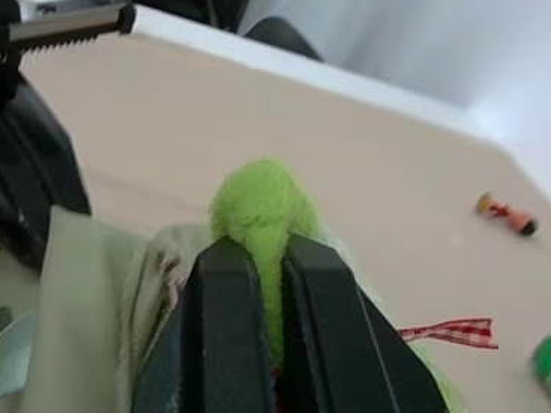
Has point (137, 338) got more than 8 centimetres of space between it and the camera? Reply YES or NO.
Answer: YES
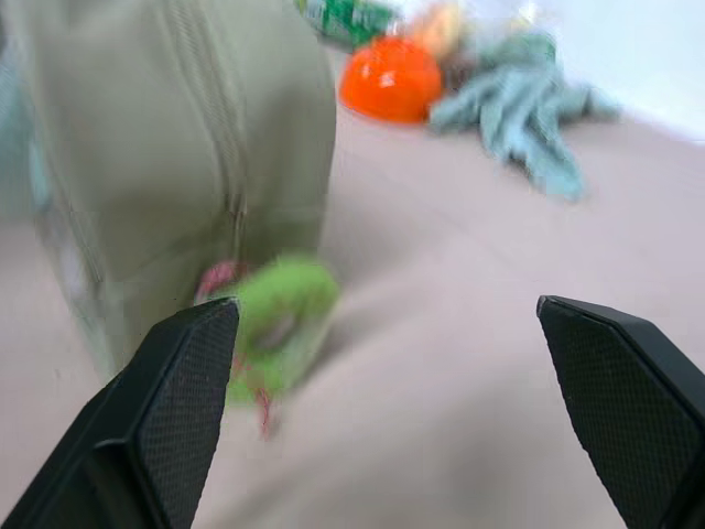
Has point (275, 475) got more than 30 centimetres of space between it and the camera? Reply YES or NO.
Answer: NO
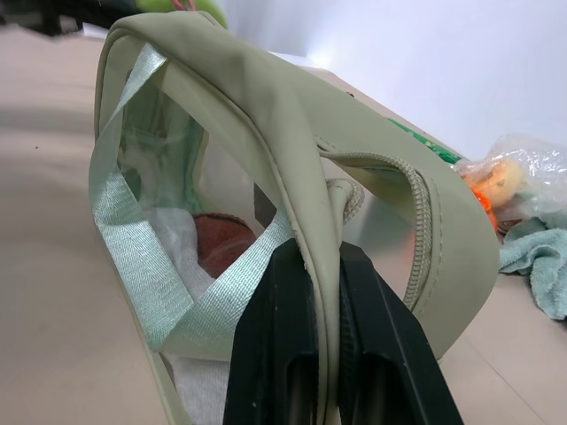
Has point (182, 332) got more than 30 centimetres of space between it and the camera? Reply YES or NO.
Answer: NO
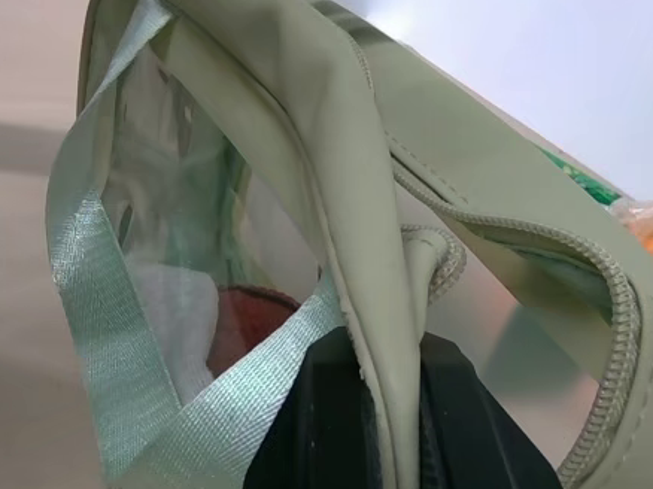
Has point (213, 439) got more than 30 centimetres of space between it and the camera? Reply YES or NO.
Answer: NO
